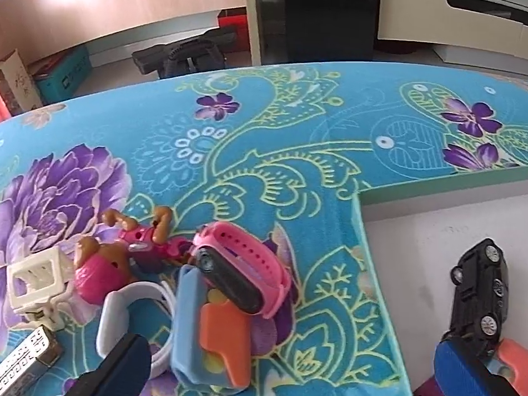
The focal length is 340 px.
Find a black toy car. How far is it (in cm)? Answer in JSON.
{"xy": [479, 276], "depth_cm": 16.9}
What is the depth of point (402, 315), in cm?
18.6
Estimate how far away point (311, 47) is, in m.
1.114
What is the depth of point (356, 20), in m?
1.024
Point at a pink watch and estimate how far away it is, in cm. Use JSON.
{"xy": [235, 261], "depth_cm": 17.2}
